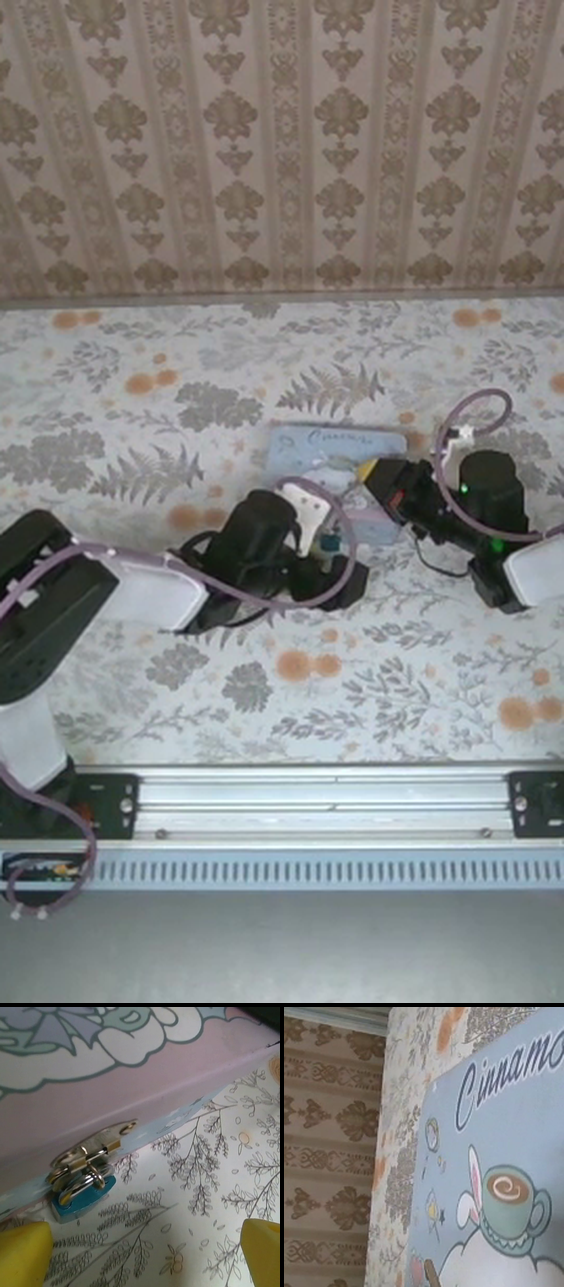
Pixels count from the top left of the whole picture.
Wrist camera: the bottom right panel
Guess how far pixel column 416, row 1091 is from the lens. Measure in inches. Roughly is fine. 21 in
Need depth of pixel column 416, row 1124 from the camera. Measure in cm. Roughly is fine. 51 cm
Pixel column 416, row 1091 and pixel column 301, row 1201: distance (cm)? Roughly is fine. 31 cm
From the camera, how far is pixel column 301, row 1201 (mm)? 741 mm
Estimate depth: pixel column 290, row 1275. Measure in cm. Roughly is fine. 72 cm
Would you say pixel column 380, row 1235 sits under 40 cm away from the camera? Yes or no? No
